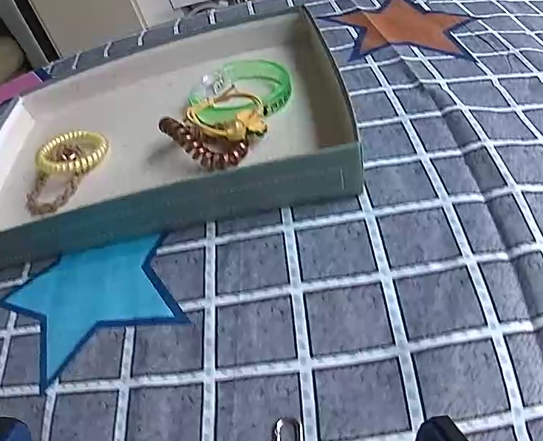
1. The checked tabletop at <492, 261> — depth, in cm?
about 20.3 cm
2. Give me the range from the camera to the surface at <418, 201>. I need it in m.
about 0.238 m
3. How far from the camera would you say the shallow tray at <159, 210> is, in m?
about 0.244 m
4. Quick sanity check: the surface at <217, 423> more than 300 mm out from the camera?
nope
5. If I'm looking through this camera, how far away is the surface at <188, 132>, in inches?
about 10.9 in
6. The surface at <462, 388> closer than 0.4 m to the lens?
yep
